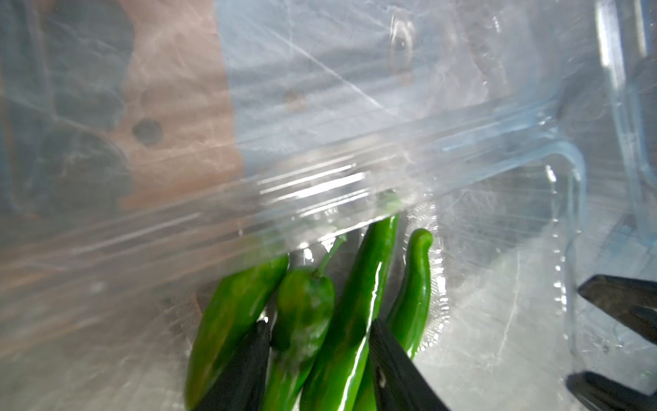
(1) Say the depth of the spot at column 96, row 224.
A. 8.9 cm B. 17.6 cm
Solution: A.
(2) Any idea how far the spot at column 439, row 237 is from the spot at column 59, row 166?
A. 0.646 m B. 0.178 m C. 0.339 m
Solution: B.
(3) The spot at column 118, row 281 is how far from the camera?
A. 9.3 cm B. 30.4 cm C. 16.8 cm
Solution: A.
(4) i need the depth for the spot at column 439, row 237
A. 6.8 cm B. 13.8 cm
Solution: B.
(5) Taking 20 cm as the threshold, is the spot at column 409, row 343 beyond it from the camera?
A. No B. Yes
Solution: A.
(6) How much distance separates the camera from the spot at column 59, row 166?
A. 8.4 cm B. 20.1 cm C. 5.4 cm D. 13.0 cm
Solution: A.
